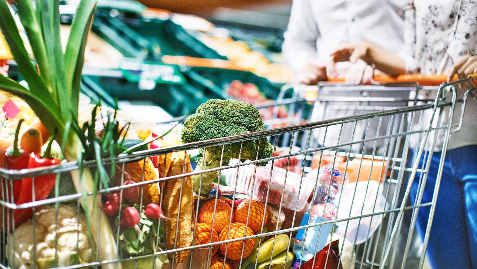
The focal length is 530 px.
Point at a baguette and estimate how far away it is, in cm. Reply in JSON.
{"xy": [174, 209], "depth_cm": 104.0}
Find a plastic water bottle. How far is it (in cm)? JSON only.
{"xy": [319, 215], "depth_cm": 125.6}
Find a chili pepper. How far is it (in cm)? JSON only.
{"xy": [39, 184], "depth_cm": 92.6}
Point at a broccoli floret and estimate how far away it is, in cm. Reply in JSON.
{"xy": [222, 127], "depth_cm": 108.6}
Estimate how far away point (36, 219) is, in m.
0.945
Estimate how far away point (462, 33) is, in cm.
140.1
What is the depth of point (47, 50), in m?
0.945
